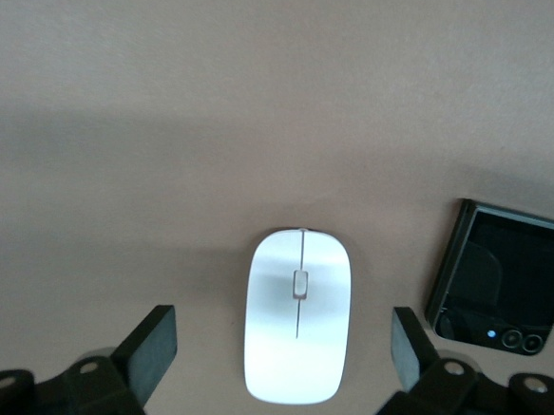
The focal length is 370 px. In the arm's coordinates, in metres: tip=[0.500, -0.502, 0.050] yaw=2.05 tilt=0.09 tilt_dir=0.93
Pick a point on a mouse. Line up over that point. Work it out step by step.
Mouse: at (297, 312)
Going straight down, the gripper lands at: (285, 297)
Gap right in the picture: about 0.007 m
Gap up in the picture: about -0.009 m
Picture right, in the arm's axes = (cos(yaw), sin(yaw)) = (cos(2.05), sin(2.05)) = (-0.461, 0.887)
Picture up, in the arm's axes = (-sin(yaw), cos(yaw)) = (-0.887, -0.461)
Move = gap right * picture right + gap up * picture up = 0.007 * (-0.461, 0.887) + (-0.009) * (-0.887, -0.461) = (0.005, 0.010) m
New position = tip + move = (0.500, -0.502) + (0.005, 0.010) = (0.505, -0.492) m
Distance to move = sqrt(0.005^2 + 0.010^2) = 0.011 m
Already lined up (within 0.02 m)? 0.011 < 0.02, so yes
